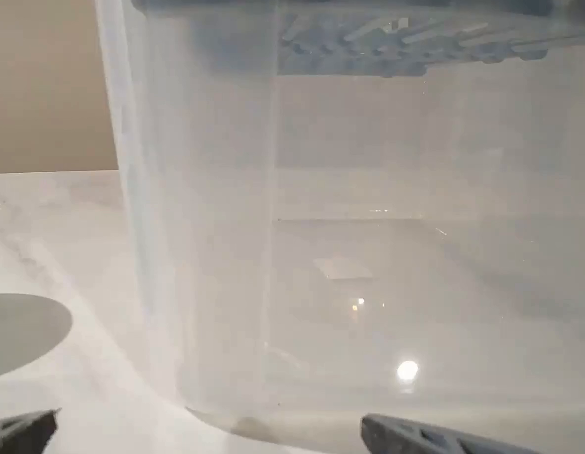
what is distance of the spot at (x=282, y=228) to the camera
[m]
0.157 m.
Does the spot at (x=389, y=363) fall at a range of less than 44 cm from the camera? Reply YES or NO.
YES.
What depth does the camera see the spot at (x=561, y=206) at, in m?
0.169 m.
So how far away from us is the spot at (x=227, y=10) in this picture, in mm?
134 mm.
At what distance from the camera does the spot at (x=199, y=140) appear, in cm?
14.4 cm.
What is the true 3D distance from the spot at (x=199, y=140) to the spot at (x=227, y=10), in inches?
1.4 in.
